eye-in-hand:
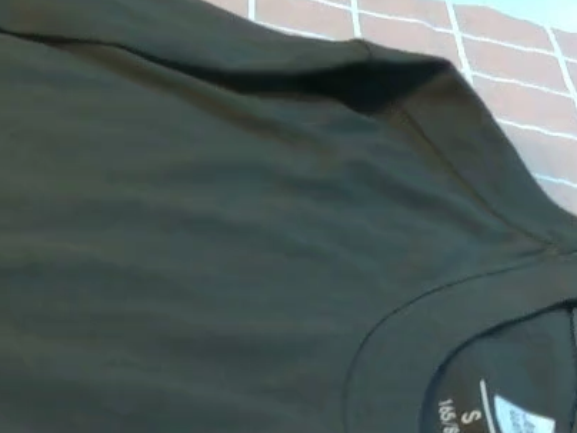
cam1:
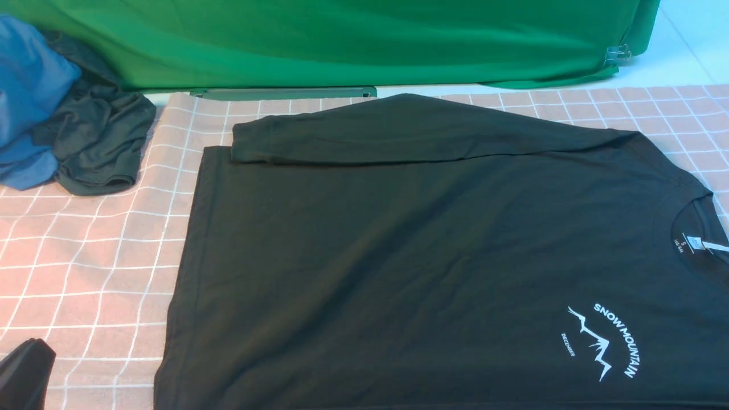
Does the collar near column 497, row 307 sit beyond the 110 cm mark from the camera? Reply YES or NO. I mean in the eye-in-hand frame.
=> NO.
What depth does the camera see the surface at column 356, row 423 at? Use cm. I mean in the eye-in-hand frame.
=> 37.3
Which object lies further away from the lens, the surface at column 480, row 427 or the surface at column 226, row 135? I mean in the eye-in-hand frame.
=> surface at column 226, row 135
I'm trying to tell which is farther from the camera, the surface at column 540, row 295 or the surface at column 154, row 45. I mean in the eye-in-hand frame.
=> surface at column 154, row 45
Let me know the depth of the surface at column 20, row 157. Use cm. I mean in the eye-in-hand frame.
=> 43.4
